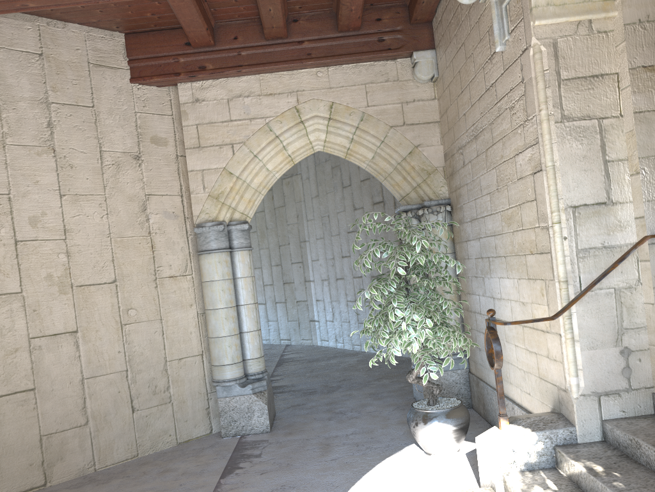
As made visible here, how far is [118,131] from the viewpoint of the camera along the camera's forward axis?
14.6 ft

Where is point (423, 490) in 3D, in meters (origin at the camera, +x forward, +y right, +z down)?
(3.14, 0.53, 1.20)

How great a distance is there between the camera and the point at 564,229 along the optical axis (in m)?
2.72

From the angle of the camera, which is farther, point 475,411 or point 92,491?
point 475,411

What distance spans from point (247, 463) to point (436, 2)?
3618mm

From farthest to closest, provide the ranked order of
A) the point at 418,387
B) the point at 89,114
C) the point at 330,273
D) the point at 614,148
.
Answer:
the point at 330,273, the point at 418,387, the point at 89,114, the point at 614,148

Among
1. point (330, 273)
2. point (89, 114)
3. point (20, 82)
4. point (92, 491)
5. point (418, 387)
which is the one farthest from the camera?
point (330, 273)

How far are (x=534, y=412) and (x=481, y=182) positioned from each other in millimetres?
1498

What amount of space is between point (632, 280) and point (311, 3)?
10.3 ft

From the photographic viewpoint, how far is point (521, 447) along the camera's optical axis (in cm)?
272

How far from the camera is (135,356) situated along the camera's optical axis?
14.5ft

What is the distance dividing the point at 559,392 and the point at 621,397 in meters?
0.28

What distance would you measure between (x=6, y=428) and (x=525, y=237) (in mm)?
3519

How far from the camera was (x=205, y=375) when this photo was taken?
4805mm

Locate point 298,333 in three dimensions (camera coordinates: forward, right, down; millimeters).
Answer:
(9991, -513, 1074)

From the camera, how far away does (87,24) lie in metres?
4.31

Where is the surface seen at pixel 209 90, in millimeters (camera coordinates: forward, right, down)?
(4680, -975, -1505)

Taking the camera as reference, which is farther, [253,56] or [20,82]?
[253,56]

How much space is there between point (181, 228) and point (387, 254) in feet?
6.45

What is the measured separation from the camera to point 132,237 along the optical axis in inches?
176

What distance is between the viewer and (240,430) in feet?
15.2

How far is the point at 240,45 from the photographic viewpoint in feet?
15.0

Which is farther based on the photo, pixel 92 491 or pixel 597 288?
pixel 92 491
